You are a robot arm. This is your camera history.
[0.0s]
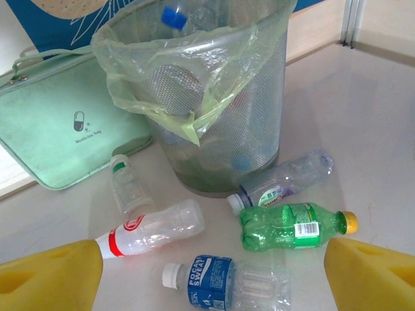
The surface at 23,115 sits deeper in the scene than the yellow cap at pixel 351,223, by 8 centimetres.
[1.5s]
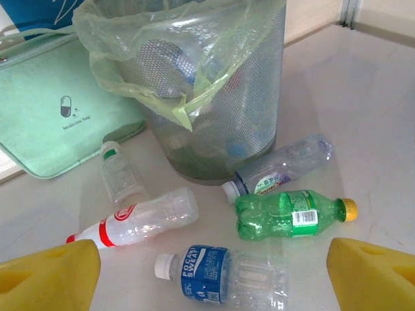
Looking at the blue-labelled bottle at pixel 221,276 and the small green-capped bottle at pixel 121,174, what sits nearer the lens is the blue-labelled bottle.
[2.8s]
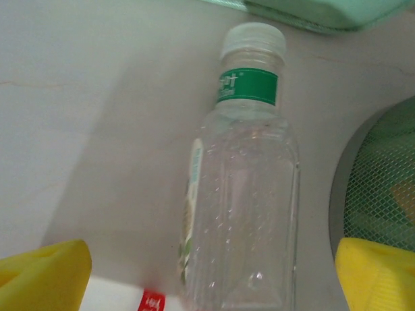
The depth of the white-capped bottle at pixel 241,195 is 13 centimetres.
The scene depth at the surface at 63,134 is 16 centimetres.
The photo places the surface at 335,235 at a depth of 19 centimetres.
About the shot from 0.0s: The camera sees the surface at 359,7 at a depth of 76 centimetres.
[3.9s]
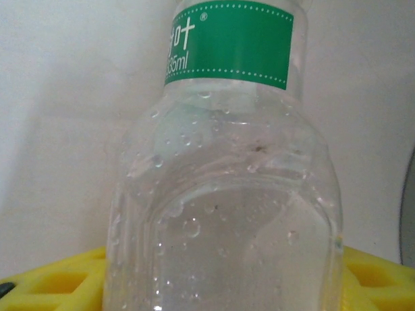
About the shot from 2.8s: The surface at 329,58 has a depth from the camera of 22 centimetres.
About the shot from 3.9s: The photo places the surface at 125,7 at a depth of 11 centimetres.
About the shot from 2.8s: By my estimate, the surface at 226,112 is 14 centimetres from the camera.
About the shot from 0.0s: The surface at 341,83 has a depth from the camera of 65 centimetres.
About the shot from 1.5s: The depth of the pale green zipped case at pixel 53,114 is 46 centimetres.
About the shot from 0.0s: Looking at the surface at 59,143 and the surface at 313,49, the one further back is the surface at 313,49.
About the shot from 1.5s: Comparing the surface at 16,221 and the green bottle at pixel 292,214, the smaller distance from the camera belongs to the green bottle at pixel 292,214.
